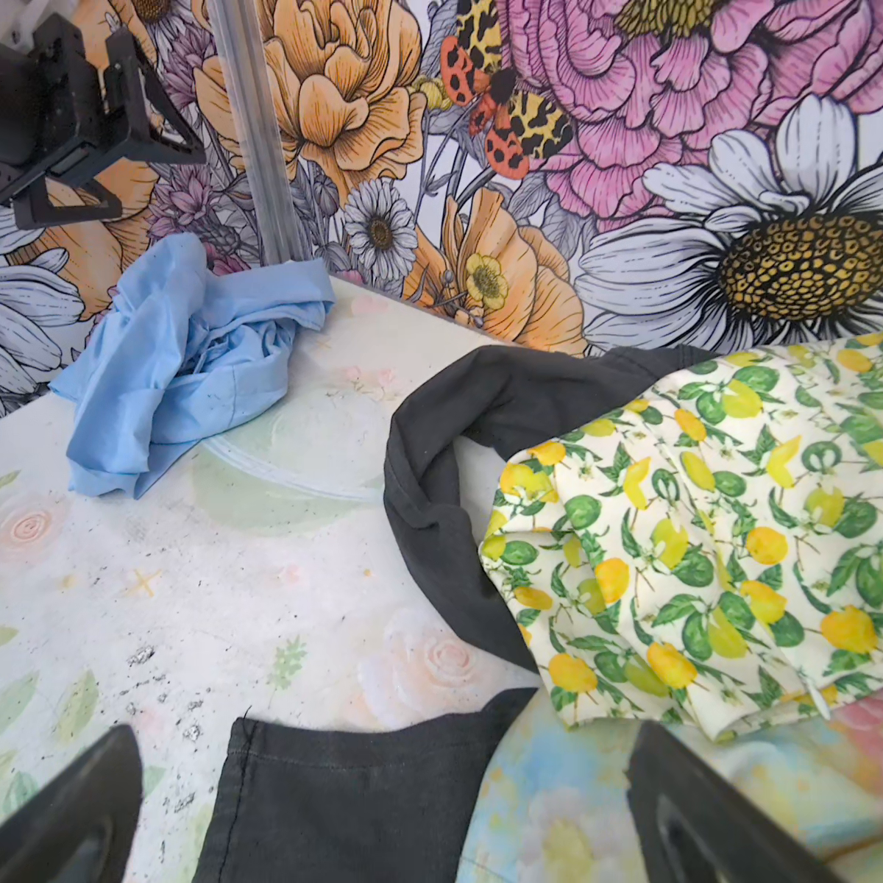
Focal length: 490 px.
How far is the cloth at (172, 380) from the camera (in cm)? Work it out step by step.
Real span ≈ 26.5 cm
Opposite edges: (98, 494), (245, 271)
Span in the image = √((245 − 98)² + (494 − 271)²) = 267 px
Depth = focal length × real span / span in the image = 490 × 26.5 / 267 = 48.6 cm
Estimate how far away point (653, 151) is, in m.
0.40
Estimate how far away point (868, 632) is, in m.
0.23
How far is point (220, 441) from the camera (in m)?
0.49
